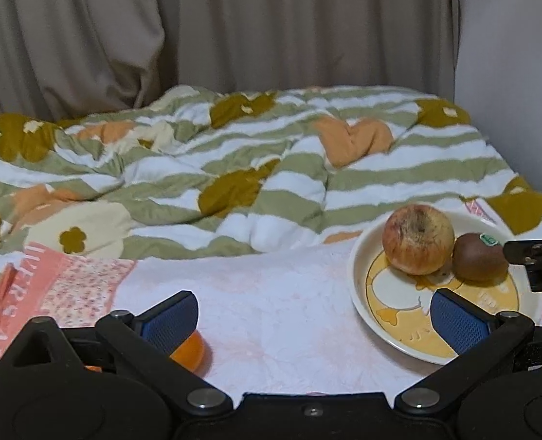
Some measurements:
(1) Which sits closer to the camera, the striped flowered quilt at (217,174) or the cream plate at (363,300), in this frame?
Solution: the cream plate
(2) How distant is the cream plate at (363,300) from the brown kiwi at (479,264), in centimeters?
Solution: 12.5 centimetres
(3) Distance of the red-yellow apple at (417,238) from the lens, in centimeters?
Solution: 32.2 centimetres
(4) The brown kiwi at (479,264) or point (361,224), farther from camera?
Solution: point (361,224)
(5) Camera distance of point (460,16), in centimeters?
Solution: 106.2 centimetres
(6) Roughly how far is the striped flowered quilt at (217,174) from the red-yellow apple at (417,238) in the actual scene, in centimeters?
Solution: 64.1 centimetres
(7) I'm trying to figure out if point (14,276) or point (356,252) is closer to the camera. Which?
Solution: point (356,252)
